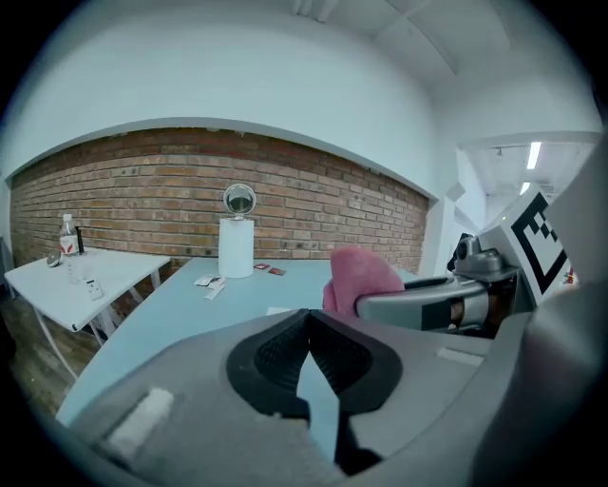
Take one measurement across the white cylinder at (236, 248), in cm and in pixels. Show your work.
True span ≈ 12.2 cm
Endpoints: (219, 248), (253, 248)
Span in the image = 253 − 219 = 34 px
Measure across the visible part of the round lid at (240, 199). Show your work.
True span ≈ 13.0 cm
Endpoints: (223, 199), (255, 199)
Span in the image = 255 − 223 = 32 px
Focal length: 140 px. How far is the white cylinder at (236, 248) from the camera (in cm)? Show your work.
Distance = focal length × true span / span in the image = 140 × 12.2 / 34 = 50.2 cm
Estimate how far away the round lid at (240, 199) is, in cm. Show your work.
Distance = focal length × true span / span in the image = 140 × 13.0 / 32 = 56.9 cm
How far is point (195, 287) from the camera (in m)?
0.369
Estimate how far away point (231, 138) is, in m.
0.613
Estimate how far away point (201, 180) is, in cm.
60.0
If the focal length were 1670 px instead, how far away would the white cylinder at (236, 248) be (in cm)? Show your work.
Distance = focal length × true span / span in the image = 1670 × 12.2 / 34 = 599.2 cm
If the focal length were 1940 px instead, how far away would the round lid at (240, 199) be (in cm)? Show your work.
Distance = focal length × true span / span in the image = 1940 × 13.0 / 32 = 788.1 cm
